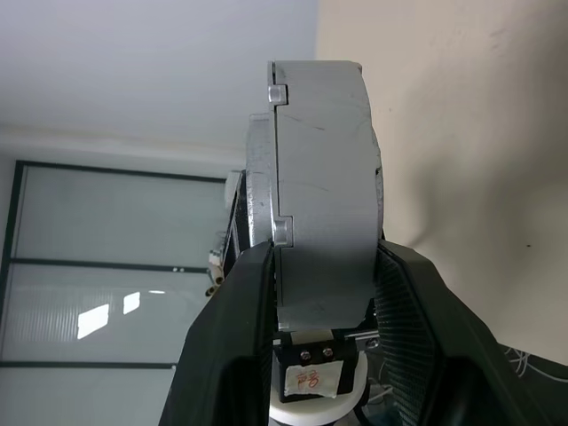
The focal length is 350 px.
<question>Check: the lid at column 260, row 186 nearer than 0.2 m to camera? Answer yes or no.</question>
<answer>yes</answer>
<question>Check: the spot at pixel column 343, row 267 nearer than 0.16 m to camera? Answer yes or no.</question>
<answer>yes</answer>
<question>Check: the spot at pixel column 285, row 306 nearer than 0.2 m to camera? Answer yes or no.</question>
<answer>yes</answer>
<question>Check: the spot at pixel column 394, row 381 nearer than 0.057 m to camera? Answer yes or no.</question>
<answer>no</answer>
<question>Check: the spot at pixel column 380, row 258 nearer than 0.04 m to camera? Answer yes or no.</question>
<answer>no</answer>
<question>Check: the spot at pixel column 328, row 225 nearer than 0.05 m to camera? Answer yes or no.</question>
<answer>no</answer>
